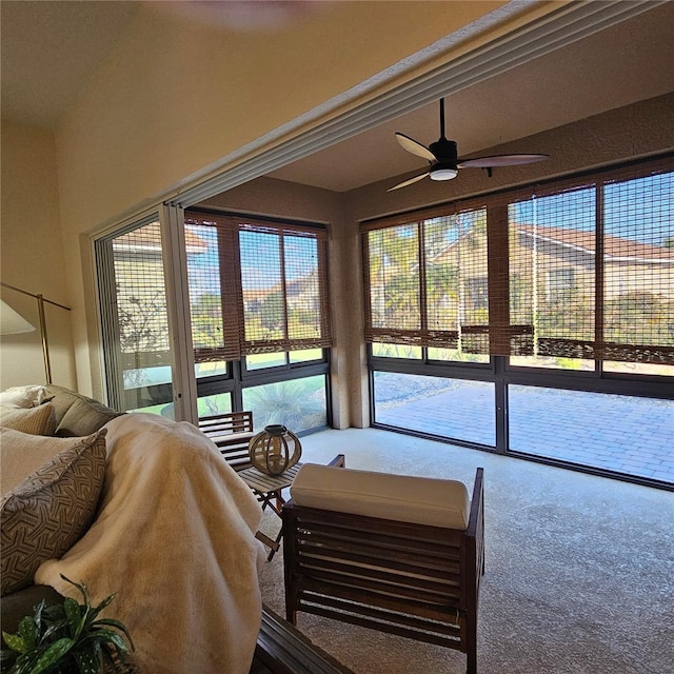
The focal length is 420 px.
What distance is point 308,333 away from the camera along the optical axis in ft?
15.3

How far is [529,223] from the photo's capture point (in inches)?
139

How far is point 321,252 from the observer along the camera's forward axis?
480cm

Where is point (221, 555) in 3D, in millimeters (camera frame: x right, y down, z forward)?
(-374, 709, 1358)

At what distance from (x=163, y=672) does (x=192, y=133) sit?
2093 mm

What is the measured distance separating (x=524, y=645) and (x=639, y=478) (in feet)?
7.11

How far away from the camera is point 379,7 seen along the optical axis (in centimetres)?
118

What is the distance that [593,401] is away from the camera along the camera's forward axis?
3.49 metres

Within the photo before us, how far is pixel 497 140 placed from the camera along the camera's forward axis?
3.53m

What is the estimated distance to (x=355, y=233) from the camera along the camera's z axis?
15.9 feet

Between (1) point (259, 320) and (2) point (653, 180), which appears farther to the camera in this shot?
(1) point (259, 320)

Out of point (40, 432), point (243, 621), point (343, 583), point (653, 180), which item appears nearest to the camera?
point (243, 621)

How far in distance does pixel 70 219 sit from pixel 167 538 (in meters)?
3.27

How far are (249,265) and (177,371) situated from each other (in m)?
1.90

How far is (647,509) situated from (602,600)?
1.19 meters

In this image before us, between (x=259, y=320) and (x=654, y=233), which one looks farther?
(x=259, y=320)

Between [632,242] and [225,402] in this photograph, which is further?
[225,402]

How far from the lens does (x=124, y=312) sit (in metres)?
3.09

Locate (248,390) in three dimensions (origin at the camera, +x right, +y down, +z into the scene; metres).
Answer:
(-0.90, 0.54, 4.26)

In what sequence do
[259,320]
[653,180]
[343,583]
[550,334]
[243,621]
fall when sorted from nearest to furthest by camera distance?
[243,621]
[343,583]
[653,180]
[550,334]
[259,320]

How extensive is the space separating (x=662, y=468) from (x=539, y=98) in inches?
111

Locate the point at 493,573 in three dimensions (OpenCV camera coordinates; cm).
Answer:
(83, 125, 222)

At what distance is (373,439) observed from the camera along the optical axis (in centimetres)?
454
